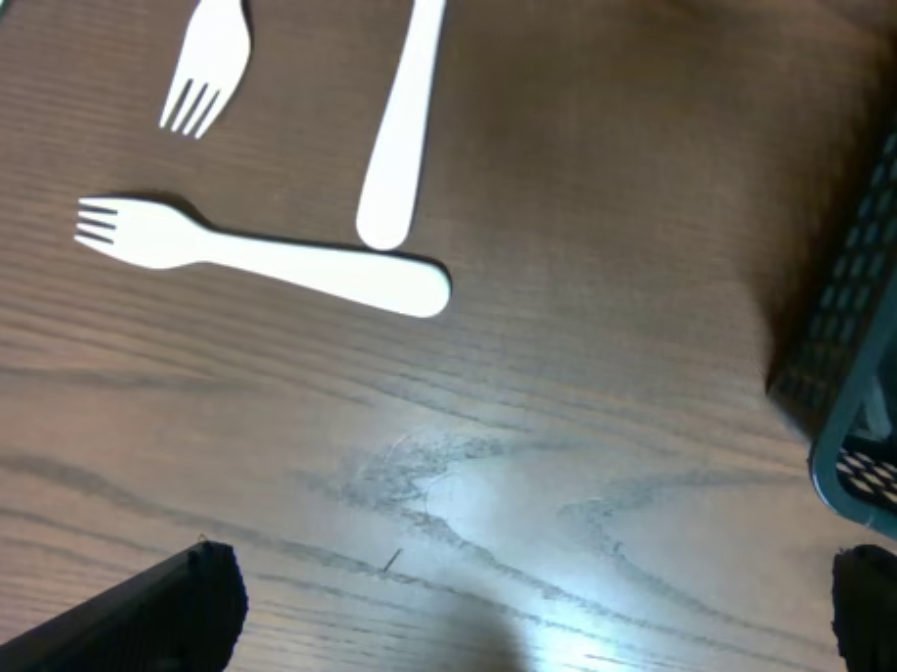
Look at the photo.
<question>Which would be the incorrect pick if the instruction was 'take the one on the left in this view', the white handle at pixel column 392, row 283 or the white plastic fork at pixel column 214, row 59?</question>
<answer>the white handle</answer>
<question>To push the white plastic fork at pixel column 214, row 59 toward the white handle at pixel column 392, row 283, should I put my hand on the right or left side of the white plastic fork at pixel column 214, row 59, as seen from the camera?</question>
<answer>left</answer>
